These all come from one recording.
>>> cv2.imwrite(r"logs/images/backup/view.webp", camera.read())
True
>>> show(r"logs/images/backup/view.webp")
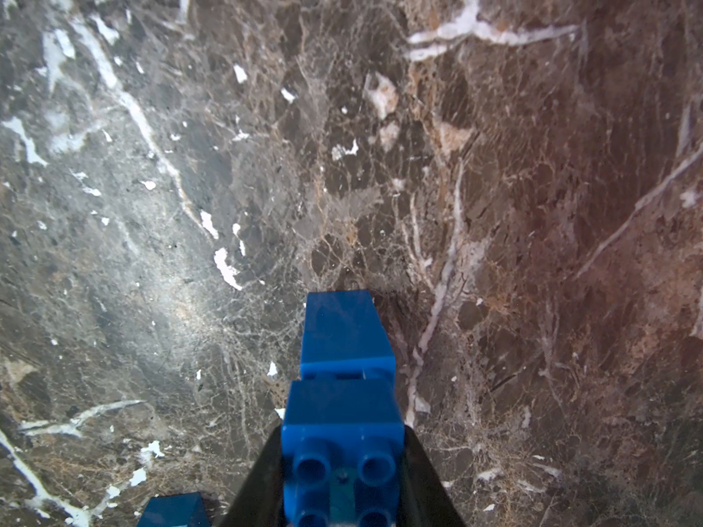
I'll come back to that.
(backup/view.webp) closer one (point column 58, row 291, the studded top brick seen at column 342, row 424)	studded top brick seen at column 342, row 424
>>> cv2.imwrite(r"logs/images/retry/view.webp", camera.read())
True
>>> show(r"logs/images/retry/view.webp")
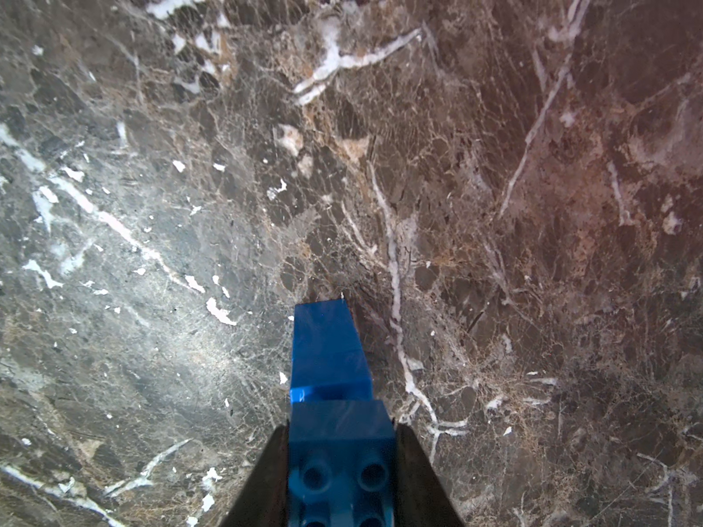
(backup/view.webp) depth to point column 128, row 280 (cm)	13.9
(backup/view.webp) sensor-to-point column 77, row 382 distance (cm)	15.2
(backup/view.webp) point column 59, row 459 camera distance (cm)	16.4
